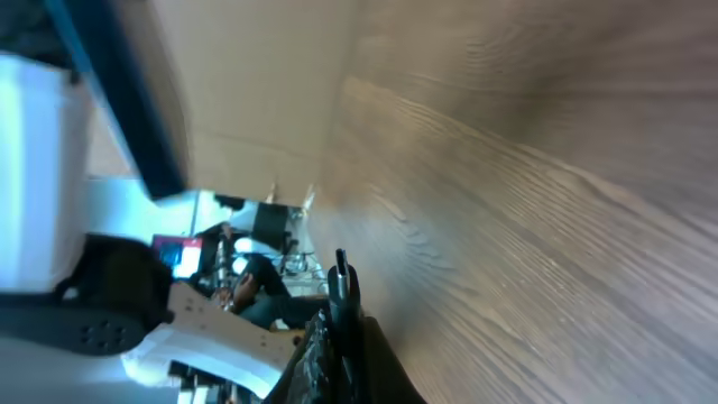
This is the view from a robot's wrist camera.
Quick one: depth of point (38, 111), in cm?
Roughly 21.7 centimetres.
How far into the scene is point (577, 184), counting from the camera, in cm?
Roughly 31.3 centimetres.
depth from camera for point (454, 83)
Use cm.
Roughly 48.6 centimetres.
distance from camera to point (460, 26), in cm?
Roughly 49.5 centimetres.
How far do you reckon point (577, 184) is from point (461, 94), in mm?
Roughly 207 millimetres.
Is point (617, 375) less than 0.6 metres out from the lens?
Yes.
